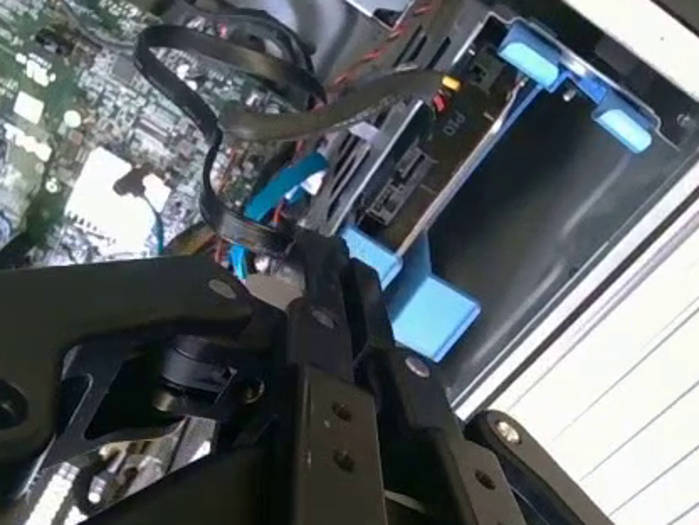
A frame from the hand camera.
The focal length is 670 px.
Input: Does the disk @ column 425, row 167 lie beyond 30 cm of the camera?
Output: no
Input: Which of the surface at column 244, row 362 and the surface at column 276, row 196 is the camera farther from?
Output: surface at column 276, row 196
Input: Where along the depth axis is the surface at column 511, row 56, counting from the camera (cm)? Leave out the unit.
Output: 18.0
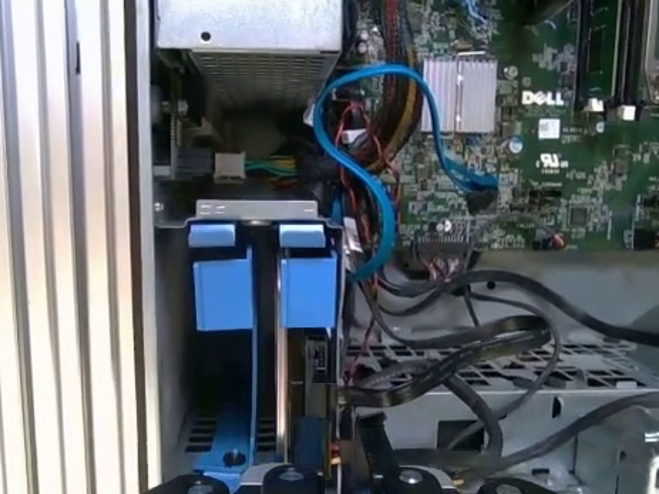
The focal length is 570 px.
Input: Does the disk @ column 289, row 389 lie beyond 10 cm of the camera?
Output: yes
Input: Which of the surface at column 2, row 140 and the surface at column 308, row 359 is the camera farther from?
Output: surface at column 2, row 140
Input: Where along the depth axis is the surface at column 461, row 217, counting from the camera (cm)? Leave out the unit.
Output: 35.3
